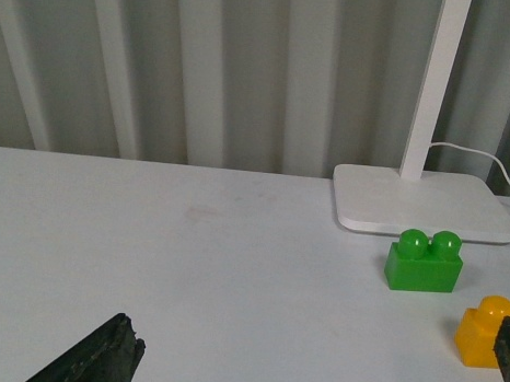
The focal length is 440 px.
**Question:** Please work out how wide the block at (x=421, y=265) is.
a) 2.3 cm b) 4.1 cm c) 7.2 cm d) 12.6 cm
**Answer:** c

**Question:** Depth to the block at (x=421, y=265), please.
a) 68.3 cm b) 43.3 cm
**Answer:** b

